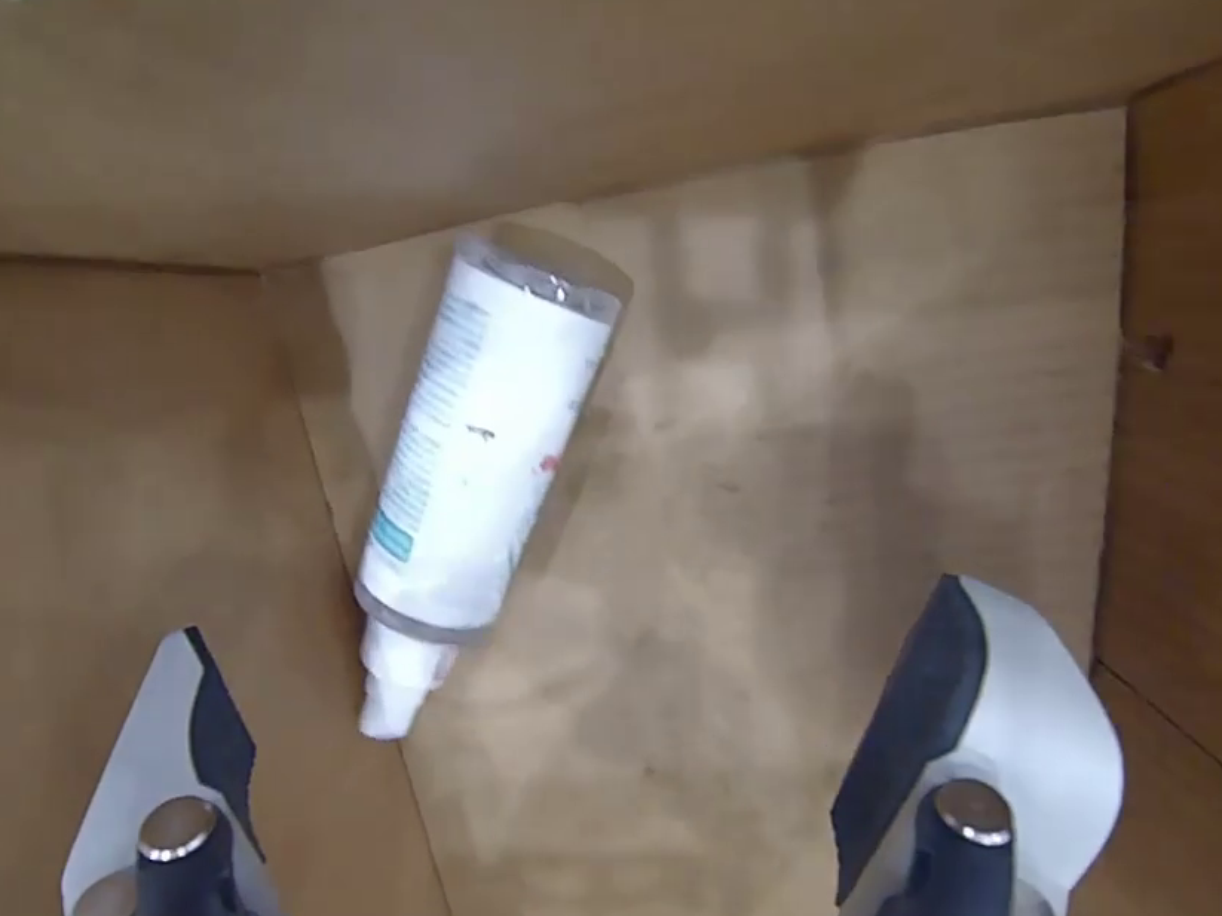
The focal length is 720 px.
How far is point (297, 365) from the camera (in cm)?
20.5
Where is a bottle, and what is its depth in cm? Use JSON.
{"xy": [517, 342], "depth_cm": 16.2}
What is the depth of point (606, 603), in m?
0.220
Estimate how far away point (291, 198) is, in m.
0.127
